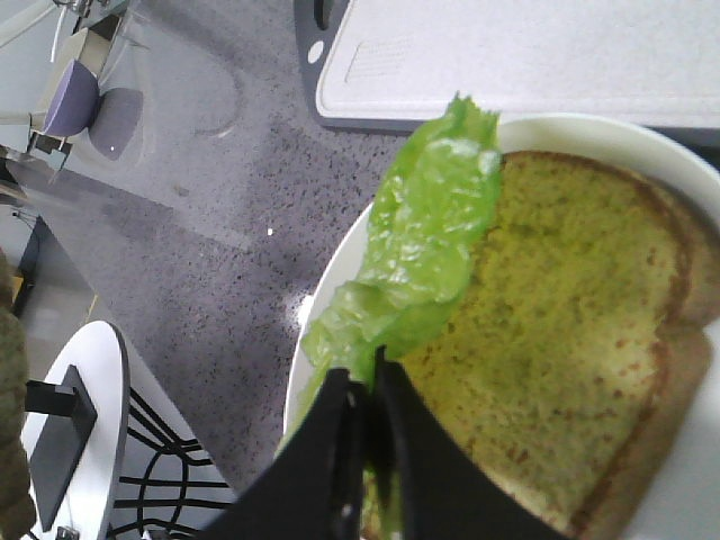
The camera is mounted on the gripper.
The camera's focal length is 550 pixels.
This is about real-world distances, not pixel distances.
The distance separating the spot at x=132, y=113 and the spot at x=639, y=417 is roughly 29 inches.
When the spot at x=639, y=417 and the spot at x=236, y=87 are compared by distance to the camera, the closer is the spot at x=639, y=417.
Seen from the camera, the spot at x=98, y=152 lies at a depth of 32 inches.
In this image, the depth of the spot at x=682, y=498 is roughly 5 inches.
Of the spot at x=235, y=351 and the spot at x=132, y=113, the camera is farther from the spot at x=132, y=113.
